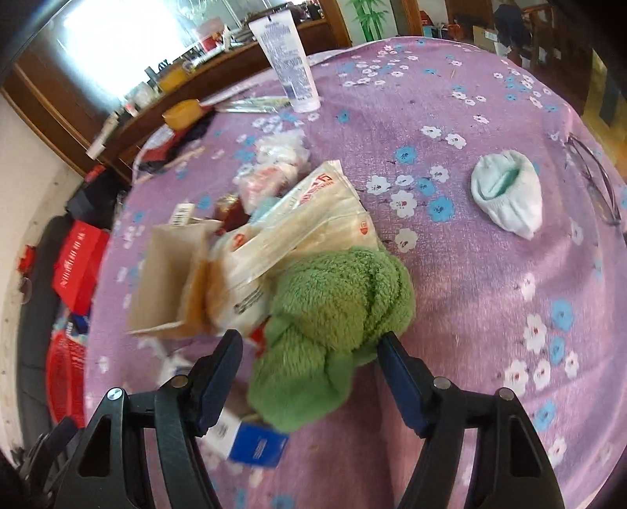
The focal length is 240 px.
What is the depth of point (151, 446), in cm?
15.9
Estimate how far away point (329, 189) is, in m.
0.151
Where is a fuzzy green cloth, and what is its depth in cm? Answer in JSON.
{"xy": [337, 313], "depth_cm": 10.2}
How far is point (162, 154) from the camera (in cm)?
32.8
